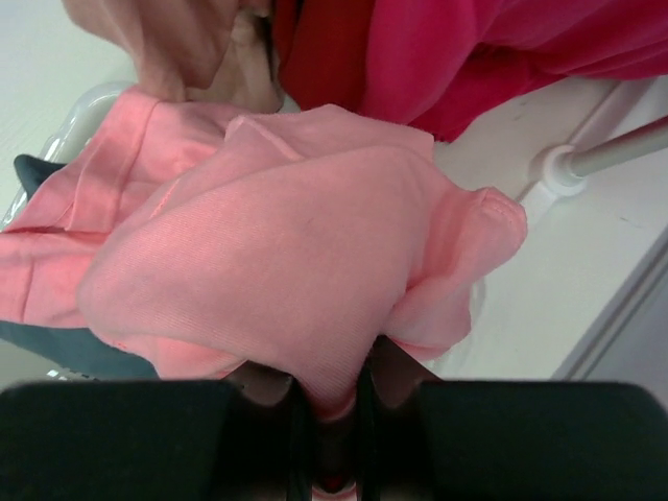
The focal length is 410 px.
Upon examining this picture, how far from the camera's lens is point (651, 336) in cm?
48.0

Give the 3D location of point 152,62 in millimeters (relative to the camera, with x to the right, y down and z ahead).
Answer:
(-125, -130, 273)

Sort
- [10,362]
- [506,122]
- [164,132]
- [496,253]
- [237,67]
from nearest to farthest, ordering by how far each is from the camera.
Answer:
[496,253] → [164,132] → [10,362] → [237,67] → [506,122]

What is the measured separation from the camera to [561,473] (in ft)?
0.10

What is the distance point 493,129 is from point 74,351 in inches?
17.58

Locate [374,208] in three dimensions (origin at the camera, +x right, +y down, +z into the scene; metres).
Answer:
(0.010, -0.013, 0.111)

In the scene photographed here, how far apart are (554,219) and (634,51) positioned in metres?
0.19

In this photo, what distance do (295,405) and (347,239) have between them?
0.166ft

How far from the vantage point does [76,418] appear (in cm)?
3.2

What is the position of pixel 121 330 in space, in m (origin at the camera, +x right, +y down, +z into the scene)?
(-0.058, 0.020, 0.109)

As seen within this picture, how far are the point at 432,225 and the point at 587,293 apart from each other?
16.84 inches

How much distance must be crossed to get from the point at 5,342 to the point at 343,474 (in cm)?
33.7

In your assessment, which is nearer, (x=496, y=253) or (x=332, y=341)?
(x=332, y=341)

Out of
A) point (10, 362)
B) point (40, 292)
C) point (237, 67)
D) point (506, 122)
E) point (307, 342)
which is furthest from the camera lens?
point (506, 122)

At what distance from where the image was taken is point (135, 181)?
271 millimetres

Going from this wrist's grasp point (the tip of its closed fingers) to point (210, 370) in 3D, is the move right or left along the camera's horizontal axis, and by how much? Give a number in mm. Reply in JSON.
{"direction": "left", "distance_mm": 29}

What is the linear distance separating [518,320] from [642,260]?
177 millimetres

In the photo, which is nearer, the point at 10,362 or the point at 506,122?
the point at 10,362

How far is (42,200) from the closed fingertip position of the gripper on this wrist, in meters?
0.20

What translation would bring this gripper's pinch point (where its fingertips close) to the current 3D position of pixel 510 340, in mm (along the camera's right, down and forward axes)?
(192, 75, 300)

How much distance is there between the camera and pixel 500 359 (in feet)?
1.47

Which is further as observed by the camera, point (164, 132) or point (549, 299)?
point (549, 299)

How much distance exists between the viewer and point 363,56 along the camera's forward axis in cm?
26.7

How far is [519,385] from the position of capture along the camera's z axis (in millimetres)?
33

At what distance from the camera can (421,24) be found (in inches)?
8.75

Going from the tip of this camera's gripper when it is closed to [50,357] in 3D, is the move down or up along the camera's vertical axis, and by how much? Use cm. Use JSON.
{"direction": "down", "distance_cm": 5.6}

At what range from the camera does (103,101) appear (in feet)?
0.98
